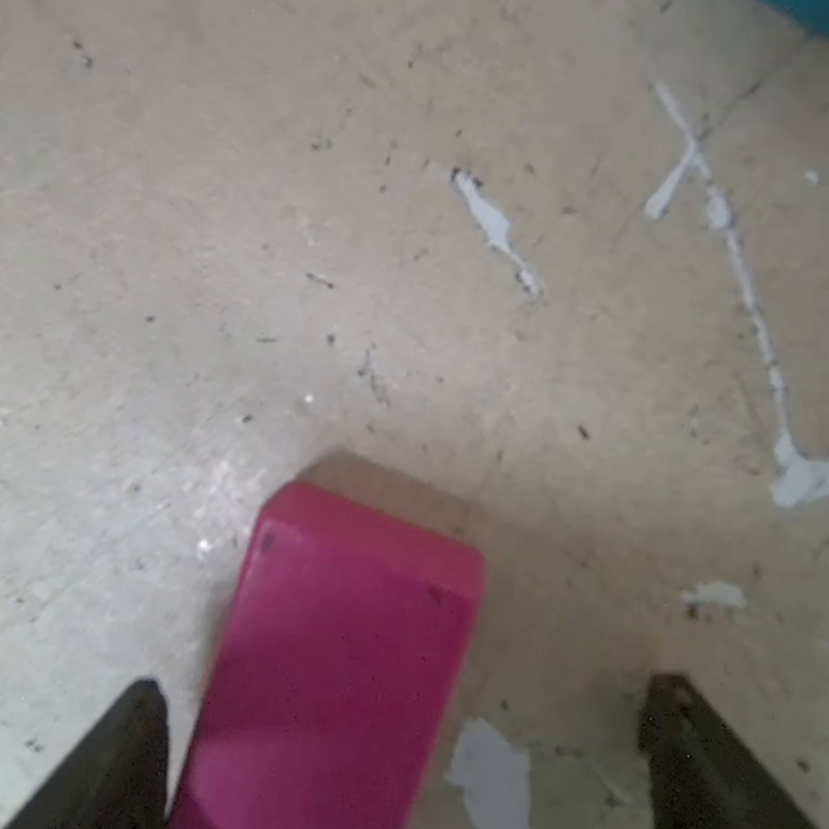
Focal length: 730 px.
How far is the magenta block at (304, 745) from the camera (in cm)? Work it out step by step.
Physical size ≈ 2.7 cm
Opposite edges: (200, 713), (420, 782)
Size in pixels = √((420 − 200)² + (782 − 713)²) = 231 px
Distance from the camera = focal length × physical size / size in pixels = 730 × 2.7 / 231 = 8.5 cm
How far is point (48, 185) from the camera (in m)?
0.11
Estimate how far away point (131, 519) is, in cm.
10.7
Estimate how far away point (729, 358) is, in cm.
9.5
